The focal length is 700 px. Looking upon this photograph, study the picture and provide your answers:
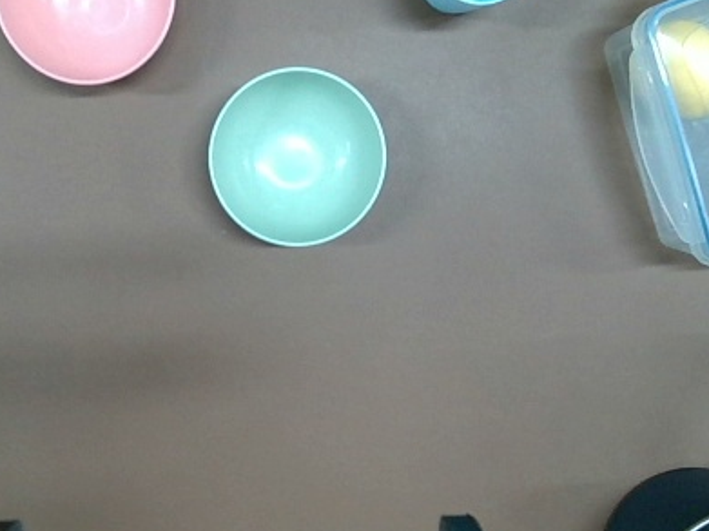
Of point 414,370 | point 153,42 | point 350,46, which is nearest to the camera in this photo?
point 153,42

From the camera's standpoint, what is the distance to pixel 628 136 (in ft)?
2.002

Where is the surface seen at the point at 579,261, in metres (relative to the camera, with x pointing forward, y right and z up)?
(0.621, 0.190, 0.003)

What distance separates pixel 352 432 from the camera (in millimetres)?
621

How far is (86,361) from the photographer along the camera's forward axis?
1.921ft

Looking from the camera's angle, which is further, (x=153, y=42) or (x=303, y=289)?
(x=303, y=289)

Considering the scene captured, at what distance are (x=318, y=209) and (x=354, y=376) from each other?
0.492ft

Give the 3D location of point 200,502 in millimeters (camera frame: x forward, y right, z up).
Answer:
(614, -138, -213)

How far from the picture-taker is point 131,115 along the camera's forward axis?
22.13 inches

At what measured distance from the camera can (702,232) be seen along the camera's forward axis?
0.552 m

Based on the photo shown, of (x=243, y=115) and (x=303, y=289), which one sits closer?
(x=243, y=115)

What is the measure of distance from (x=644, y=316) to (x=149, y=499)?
18.24 inches

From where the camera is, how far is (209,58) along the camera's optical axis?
0.564 m

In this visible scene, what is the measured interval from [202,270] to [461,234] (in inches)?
8.73

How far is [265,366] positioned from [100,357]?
14.3 cm

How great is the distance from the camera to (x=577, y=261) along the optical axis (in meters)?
0.621

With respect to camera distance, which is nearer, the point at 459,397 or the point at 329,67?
the point at 329,67

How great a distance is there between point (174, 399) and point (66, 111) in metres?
0.260

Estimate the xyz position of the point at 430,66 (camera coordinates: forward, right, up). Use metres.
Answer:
(0.585, 0.061, 0.163)

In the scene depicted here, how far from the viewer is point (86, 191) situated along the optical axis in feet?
1.858

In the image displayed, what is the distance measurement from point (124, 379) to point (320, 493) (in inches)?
7.94

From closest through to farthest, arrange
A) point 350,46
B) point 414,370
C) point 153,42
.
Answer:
point 153,42 < point 350,46 < point 414,370

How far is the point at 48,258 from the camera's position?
22.44 inches
